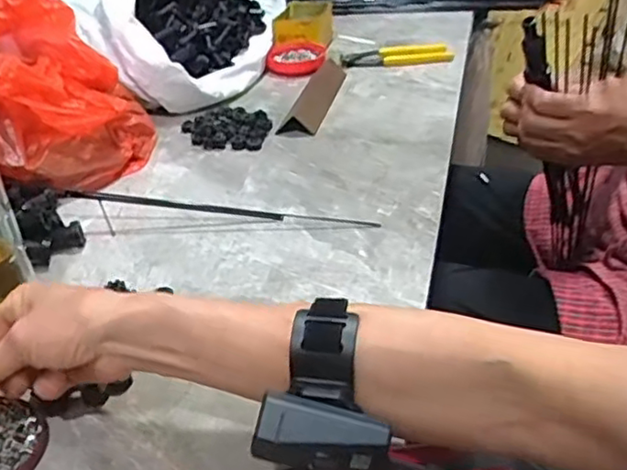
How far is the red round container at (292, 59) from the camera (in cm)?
98.2
